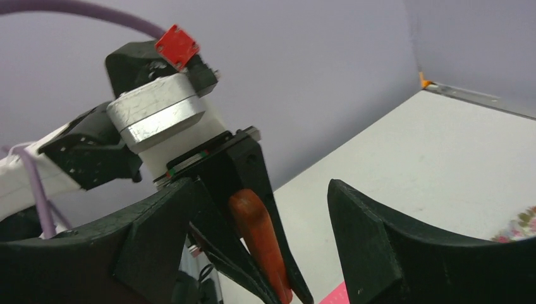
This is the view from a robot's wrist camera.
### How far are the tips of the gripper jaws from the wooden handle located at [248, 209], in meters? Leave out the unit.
0.014

